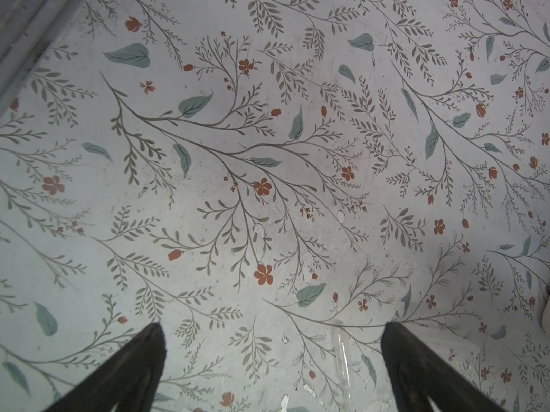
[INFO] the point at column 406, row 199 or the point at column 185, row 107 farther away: the point at column 406, row 199
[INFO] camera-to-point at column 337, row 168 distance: 23.6 cm
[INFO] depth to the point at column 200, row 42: 20.7 cm
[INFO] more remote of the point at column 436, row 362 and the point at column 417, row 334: the point at column 417, row 334
